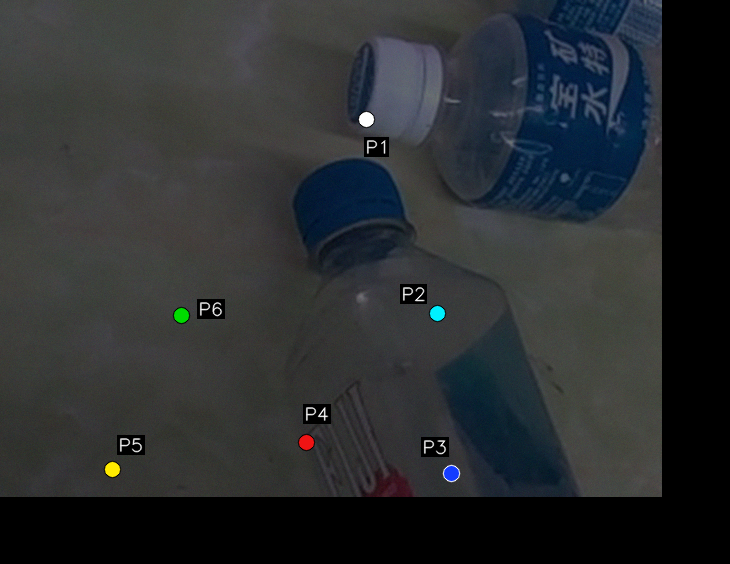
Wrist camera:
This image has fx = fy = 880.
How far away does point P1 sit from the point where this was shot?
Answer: 0.274 metres
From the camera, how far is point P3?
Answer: 0.188 metres
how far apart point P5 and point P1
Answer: 0.127 metres
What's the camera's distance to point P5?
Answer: 0.221 metres
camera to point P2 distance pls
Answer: 0.212 metres
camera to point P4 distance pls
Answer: 0.228 metres
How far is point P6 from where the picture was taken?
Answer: 0.251 metres
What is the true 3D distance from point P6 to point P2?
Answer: 0.078 metres
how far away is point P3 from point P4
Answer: 0.051 metres
